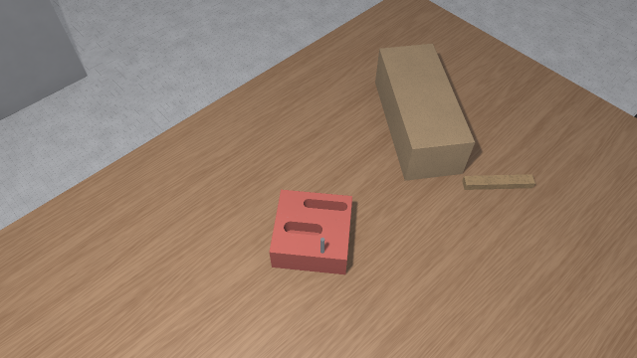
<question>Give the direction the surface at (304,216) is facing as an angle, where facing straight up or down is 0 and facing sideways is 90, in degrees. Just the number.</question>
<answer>0</answer>
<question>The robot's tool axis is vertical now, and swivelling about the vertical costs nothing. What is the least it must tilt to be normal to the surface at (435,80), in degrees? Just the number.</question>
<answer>0</answer>
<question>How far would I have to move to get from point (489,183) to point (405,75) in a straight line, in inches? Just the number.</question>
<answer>9.9</answer>
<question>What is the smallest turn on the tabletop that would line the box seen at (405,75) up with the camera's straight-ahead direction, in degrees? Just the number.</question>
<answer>8</answer>
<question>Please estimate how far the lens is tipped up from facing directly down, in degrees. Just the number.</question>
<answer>36</answer>
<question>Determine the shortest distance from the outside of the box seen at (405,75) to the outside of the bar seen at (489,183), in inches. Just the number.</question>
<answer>0.6</answer>
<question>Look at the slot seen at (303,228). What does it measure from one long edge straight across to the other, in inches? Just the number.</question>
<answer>0.8</answer>
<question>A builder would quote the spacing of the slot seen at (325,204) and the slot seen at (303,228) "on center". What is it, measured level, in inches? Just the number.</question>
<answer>2.2</answer>
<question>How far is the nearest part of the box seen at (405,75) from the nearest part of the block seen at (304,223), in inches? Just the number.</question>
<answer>4.8</answer>
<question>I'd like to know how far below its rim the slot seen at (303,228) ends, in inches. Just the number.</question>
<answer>1.1</answer>
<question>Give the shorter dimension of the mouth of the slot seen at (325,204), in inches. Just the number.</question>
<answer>0.7</answer>
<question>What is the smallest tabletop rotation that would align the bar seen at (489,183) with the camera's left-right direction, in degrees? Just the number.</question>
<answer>2</answer>
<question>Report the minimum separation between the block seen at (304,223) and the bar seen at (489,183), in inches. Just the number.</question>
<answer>8.3</answer>
